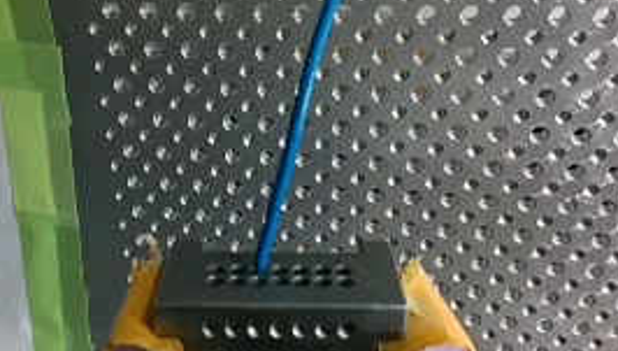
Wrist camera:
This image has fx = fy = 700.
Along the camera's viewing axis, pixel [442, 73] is 359 mm out.
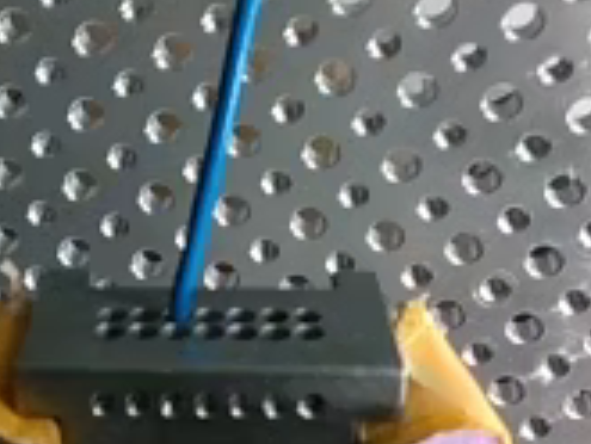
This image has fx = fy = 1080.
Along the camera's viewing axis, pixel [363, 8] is 255 mm out.
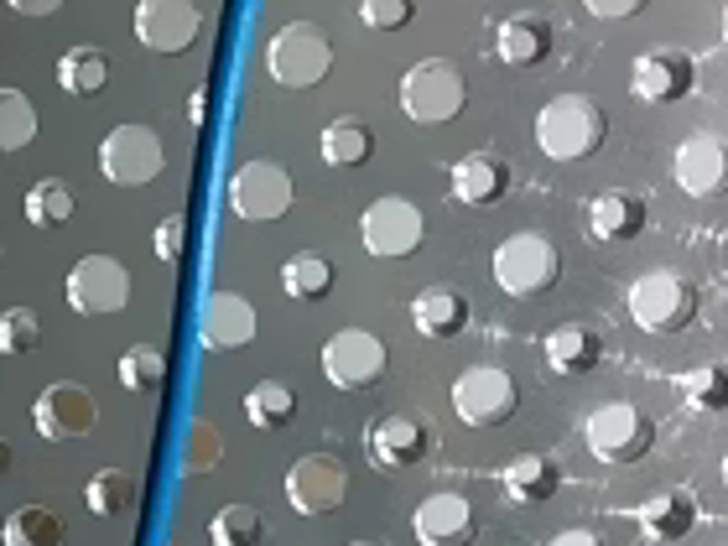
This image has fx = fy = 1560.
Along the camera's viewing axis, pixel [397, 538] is 237 mm out.
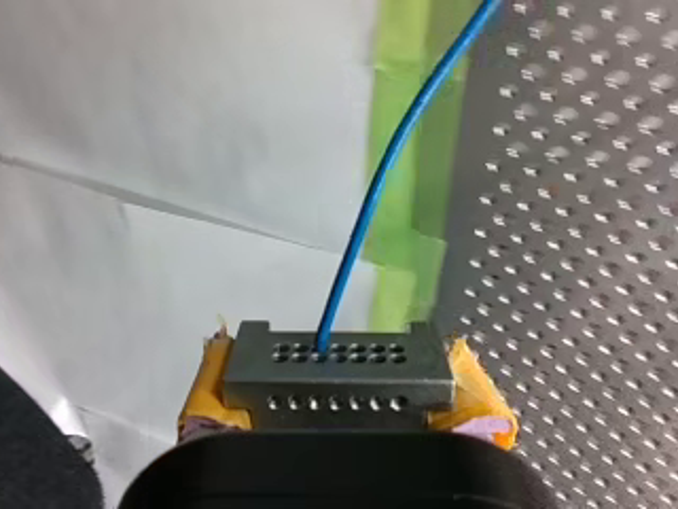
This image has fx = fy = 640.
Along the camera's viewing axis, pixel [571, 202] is 346 mm out.
